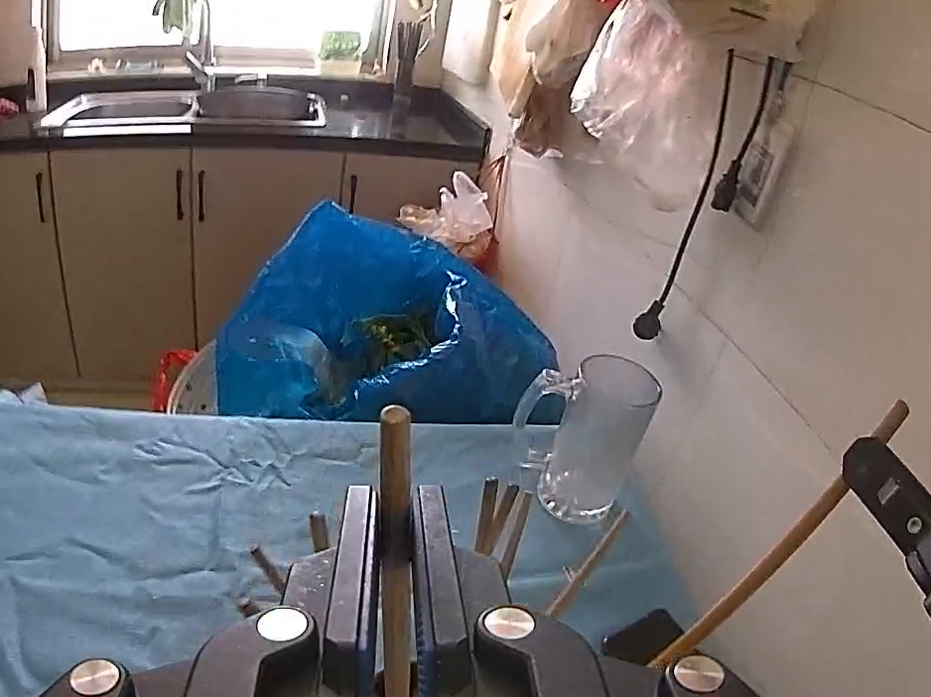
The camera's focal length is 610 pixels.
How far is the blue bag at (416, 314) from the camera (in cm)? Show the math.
True size ≈ 40.4 cm
Opposite edges: (239, 307), (529, 319)
Size in pixels = √((529 - 239)² + (319 - 307)²) = 290 px
Distance = focal length × true size / size in pixels = 610 × 40.4 / 290 = 85.0 cm
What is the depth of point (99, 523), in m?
0.474
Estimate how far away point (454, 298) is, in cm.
77.6
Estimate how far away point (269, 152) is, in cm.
136.8
